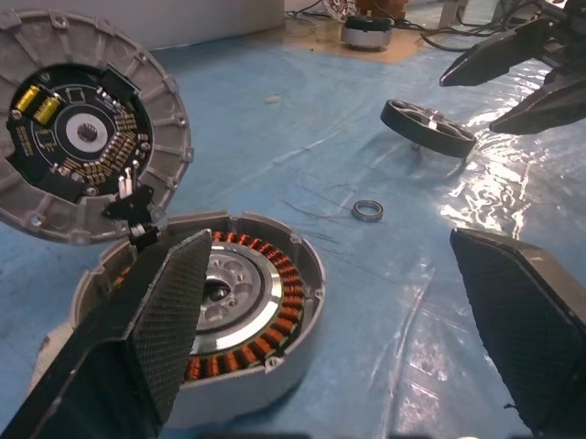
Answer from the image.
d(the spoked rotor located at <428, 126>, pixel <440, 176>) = 40mm
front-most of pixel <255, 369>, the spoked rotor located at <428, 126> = Pixel <255, 369>
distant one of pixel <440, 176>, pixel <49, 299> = Pixel <440, 176>
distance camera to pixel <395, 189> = 265mm
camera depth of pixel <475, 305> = 89mm
